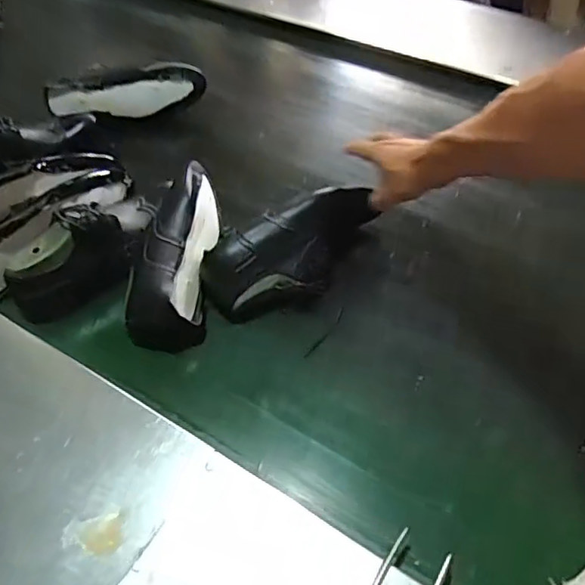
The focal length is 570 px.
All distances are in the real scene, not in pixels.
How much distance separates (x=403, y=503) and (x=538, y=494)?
134 millimetres

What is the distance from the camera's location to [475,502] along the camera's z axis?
0.577m

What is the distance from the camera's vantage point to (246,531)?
1.809ft

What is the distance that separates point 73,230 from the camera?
0.706 m

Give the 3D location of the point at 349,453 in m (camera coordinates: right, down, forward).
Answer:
(0.062, 0.174, 0.614)

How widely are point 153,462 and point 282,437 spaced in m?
0.140

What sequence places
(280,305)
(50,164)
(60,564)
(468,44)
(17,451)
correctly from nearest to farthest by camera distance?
1. (60,564)
2. (17,451)
3. (280,305)
4. (50,164)
5. (468,44)

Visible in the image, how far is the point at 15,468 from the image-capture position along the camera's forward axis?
596mm

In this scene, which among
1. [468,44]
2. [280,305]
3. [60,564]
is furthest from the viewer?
[468,44]

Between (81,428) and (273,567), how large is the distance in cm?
25.6

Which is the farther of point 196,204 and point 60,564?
point 196,204

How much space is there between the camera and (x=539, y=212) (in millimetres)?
770

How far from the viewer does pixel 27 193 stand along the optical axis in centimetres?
80.7

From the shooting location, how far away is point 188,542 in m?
0.545

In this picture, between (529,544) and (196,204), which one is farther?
(196,204)

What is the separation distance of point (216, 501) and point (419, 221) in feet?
1.553

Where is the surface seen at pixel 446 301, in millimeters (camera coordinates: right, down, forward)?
(196, 11, 724)

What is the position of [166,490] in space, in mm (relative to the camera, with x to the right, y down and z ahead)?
(-127, 200, 572)

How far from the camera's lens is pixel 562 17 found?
4.290 ft

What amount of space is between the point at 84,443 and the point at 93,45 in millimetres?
988

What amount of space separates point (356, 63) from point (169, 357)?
649 millimetres

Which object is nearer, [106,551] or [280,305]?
[106,551]

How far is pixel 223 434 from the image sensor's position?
2.095 ft
